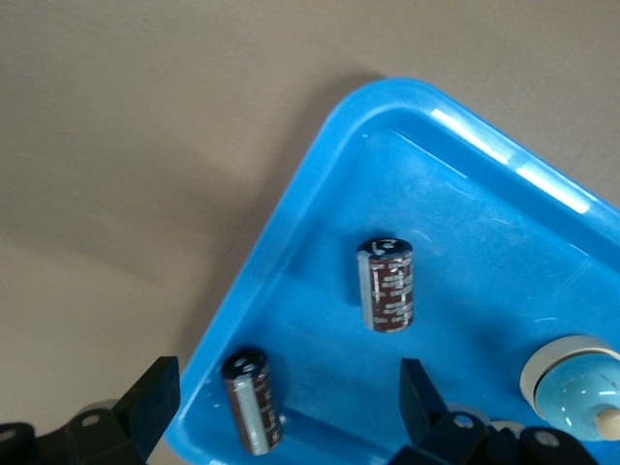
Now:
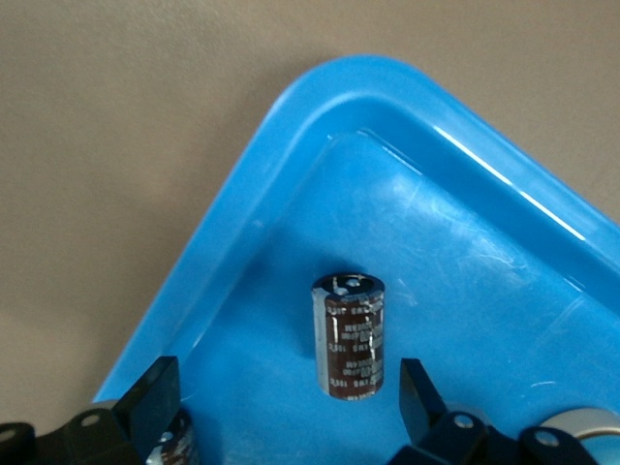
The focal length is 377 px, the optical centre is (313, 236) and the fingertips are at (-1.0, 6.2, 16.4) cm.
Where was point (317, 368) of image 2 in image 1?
[363, 310]
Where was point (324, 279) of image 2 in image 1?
[365, 243]
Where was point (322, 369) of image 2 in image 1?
[367, 311]
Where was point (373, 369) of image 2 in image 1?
[406, 308]
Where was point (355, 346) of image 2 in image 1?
[392, 292]
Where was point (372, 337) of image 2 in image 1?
[404, 285]
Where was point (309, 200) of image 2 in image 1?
[351, 184]
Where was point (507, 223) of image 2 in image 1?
[506, 193]
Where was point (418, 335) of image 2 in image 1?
[439, 282]
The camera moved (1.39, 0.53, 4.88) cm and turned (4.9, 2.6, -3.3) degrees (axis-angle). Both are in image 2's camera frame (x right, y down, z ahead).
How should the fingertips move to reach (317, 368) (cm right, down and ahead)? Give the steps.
Match in image 1: (363, 310)
Lens distortion: small
Without the rotation = (363, 310) rotated by (-4.9, -2.6, 3.3) degrees = (341, 346)
Shift in x = 341 - 317 = 24 px
Pixels from centre = 341 - 313 = 28 px
Depth = (focal length × move right - pixels from centre × move ahead) / shift = (377 × 1.39 - 28 × 4.88) / 24 = (524.03 - 136.64) / 24 = 387.39 / 24 = 16.1 cm
Right of the camera = (x - centre x) × depth / focal length = (317 - 313) × 16.1 / 377 = 0.2 cm
Down from the camera = (y - centre y) × depth / focal length = (368 - 236) × 16.1 / 377 = 5.6 cm
Offset = (right, down, depth) - fingertips = (0.2, 5.6, 16.1) - (-1.0, 6.2, 16.4) = (1.2, -0.6, -0.3) cm
If I closed now, would that point be between the fingertips? yes
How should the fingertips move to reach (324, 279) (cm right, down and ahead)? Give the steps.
Match in image 1: (365, 243)
Lens distortion: small
Without the rotation = (365, 243) rotated by (-4.9, -2.6, 3.3) degrees = (346, 278)
Shift in x = 346 - 324 = 22 px
Pixels from centre = 346 - 313 = 33 px
Depth = (focal length × move right - pixels from centre × move ahead) / shift = (377 × 1.39 - 33 × 4.88) / 22 = (524.03 - 161.04) / 22 = 362.99 / 22 = 16.5 cm
Right of the camera = (x - centre x) × depth / focal length = (324 - 313) × 16.5 / 377 = 0.5 cm
Down from the camera = (y - centre y) × depth / focal length = (279 - 236) × 16.5 / 377 = 1.9 cm
Offset = (right, down, depth) - fingertips = (0.5, 1.9, 16.5) - (-1.0, 6.2, 16.4) = (1.5, -4.3, 0.1) cm
If I closed now, would that point be between the fingertips? no
